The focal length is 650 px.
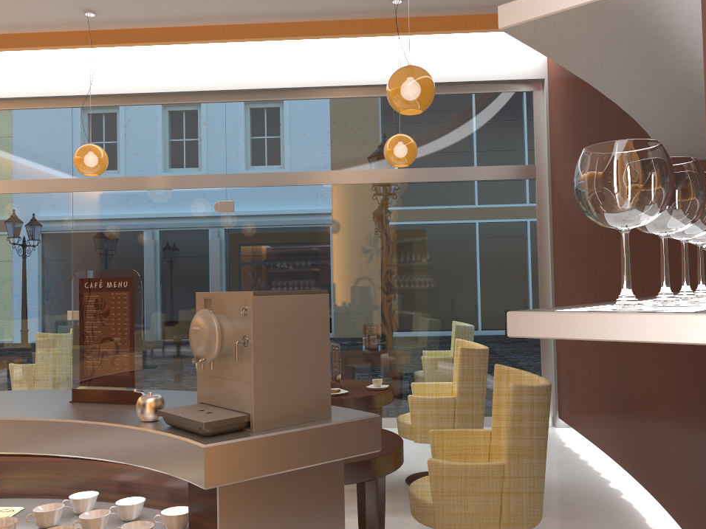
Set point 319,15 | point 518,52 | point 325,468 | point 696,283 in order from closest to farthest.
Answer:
1. point 325,468
2. point 696,283
3. point 319,15
4. point 518,52

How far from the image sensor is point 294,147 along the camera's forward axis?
6.79 metres

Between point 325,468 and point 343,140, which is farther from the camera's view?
point 343,140

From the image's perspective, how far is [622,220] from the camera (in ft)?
2.80

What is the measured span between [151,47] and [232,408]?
5.77 metres

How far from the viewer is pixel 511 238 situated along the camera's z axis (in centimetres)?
667

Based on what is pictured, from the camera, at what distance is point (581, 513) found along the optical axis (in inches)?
161

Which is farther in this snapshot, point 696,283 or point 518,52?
point 518,52

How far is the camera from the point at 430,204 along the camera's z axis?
671 cm

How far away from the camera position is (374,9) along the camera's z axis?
6.05 m

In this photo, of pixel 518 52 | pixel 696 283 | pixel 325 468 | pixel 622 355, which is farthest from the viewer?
pixel 518 52

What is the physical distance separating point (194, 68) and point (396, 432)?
167 inches

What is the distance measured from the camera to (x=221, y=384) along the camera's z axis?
168 cm

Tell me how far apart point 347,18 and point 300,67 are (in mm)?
753

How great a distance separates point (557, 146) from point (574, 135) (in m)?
0.55

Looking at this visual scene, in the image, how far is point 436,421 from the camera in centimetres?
449

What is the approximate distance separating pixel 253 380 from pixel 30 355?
242 inches

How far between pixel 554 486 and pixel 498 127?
3.62 m

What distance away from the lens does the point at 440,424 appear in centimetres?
449

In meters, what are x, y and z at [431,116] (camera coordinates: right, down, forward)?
(0.81, -1.53, 6.74)

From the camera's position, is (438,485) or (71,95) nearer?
(438,485)

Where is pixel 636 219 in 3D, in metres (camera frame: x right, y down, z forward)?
(0.37, -0.06, 0.85)

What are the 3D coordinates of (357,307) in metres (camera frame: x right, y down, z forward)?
(0.05, 0.44, 6.71)
